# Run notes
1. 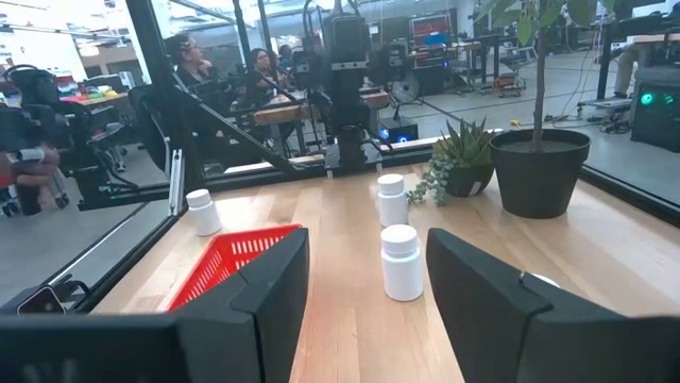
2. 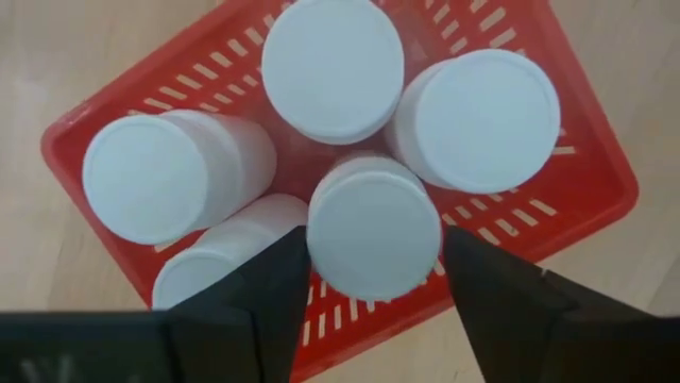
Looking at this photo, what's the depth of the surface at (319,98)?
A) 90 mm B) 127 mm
A
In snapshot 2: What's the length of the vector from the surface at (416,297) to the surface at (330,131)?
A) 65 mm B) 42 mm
A
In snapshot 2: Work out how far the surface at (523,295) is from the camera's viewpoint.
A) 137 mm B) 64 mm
B
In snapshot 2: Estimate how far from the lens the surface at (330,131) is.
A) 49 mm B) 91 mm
B
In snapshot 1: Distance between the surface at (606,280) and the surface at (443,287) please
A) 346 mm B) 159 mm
A
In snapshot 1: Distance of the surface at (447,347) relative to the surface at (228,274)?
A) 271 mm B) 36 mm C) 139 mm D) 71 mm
A
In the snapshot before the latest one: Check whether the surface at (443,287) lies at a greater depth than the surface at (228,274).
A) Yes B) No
B
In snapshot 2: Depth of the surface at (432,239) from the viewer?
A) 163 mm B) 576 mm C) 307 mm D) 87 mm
D
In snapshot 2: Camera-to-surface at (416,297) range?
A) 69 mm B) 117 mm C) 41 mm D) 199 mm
B
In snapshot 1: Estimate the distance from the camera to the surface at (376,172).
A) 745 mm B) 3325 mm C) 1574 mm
A
